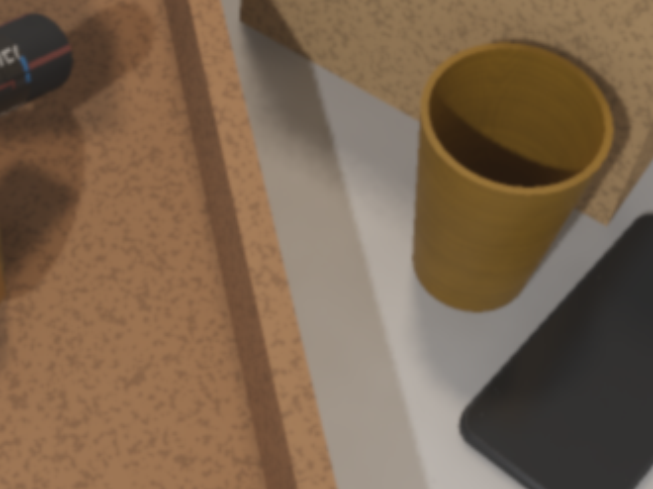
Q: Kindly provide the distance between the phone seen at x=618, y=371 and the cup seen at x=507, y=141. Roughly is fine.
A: 10 centimeters
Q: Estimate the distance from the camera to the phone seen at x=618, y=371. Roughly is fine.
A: 61 centimeters
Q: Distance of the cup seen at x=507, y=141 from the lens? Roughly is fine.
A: 62 centimeters
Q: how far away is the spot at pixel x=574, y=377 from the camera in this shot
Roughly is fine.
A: 61 centimeters
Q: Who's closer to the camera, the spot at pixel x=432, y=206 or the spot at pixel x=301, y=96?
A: The spot at pixel x=432, y=206
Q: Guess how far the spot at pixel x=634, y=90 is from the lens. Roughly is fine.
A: 59 centimeters
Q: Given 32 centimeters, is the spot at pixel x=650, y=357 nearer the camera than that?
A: No
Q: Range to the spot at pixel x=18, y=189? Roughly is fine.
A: 64 centimeters
